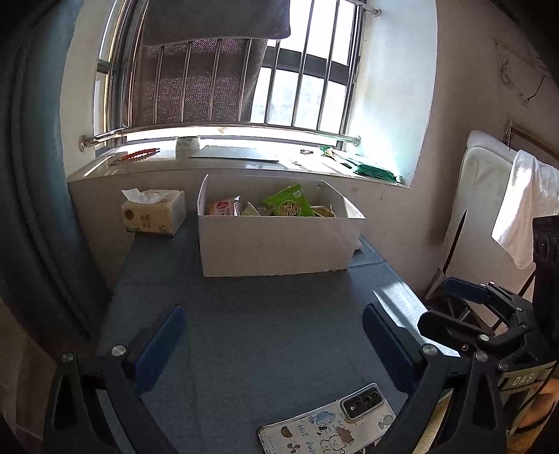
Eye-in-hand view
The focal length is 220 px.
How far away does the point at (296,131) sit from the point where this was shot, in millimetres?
906 millimetres
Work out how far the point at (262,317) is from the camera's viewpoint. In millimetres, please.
306 millimetres
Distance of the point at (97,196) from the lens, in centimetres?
44.2 centimetres
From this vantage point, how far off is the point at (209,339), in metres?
0.261 metres
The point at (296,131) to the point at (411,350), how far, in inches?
39.8 inches
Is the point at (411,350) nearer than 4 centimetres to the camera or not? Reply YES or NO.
NO
